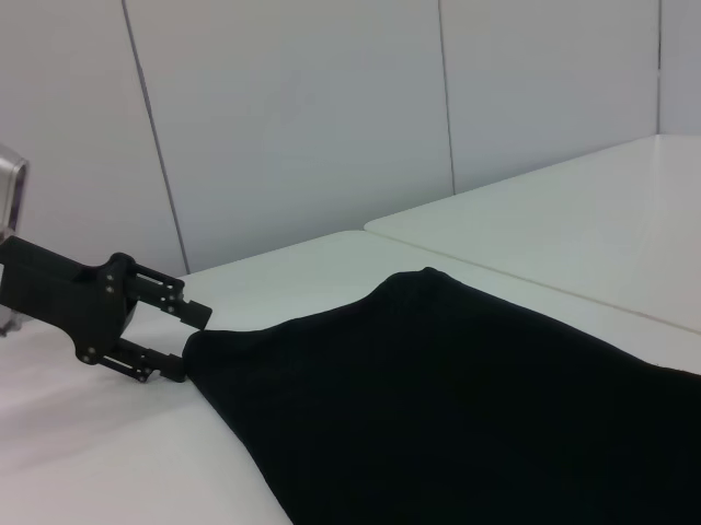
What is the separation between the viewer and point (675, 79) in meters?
1.040

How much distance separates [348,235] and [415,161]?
17.1 centimetres

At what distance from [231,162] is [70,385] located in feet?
1.175

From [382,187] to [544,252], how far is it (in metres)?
0.304

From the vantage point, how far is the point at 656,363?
1.391 feet

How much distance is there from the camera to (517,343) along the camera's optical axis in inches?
18.60

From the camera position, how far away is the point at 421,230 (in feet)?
2.597

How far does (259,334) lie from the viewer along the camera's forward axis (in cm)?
54.1

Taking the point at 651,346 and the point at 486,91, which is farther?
the point at 486,91

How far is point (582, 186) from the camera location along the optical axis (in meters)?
0.879

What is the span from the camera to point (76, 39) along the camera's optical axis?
0.700 m

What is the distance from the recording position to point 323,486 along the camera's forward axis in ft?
1.143

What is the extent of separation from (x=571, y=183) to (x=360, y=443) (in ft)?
2.075

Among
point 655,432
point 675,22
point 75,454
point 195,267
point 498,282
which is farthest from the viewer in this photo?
point 675,22

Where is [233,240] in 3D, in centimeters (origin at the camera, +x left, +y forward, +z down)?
(15.3, 82.6, -3.0)

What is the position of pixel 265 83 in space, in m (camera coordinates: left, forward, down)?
(0.109, 0.796, -0.216)

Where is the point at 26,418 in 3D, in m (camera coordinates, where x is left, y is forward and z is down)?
(0.239, 0.485, 0.112)

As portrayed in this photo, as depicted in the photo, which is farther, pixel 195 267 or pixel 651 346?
pixel 195 267

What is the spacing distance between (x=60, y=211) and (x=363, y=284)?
35.1 centimetres

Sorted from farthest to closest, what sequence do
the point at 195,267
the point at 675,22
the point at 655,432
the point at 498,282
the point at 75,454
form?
the point at 675,22, the point at 195,267, the point at 498,282, the point at 75,454, the point at 655,432

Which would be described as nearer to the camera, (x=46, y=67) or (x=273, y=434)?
(x=273, y=434)

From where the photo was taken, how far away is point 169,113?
757mm

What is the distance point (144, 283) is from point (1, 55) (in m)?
0.368
